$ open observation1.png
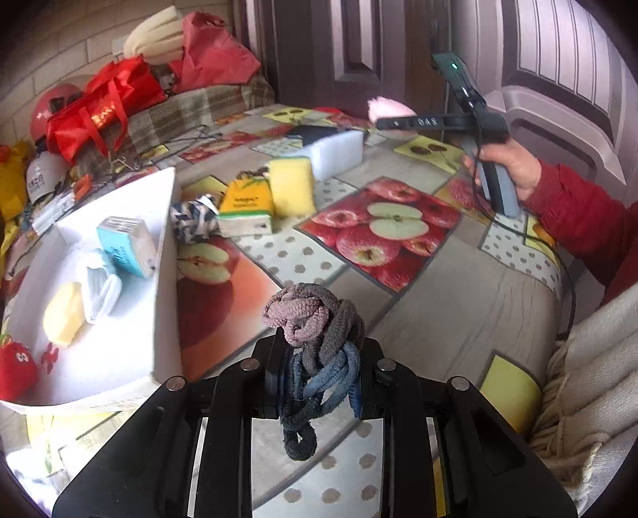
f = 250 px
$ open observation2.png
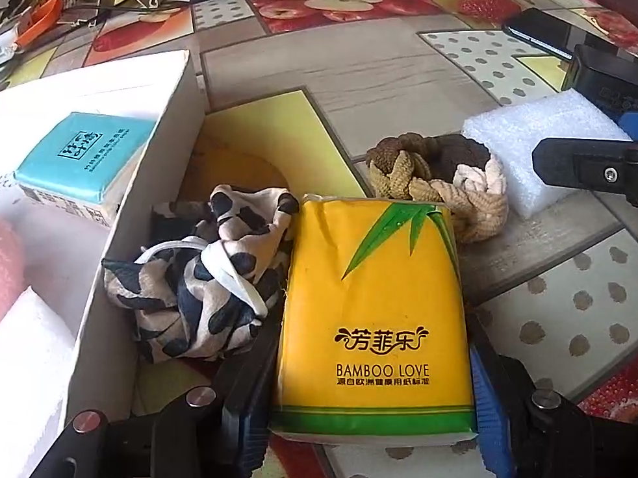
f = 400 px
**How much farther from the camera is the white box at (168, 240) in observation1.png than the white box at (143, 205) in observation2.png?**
6 cm

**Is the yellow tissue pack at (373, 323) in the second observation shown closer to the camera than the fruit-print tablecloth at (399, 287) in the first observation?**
Yep

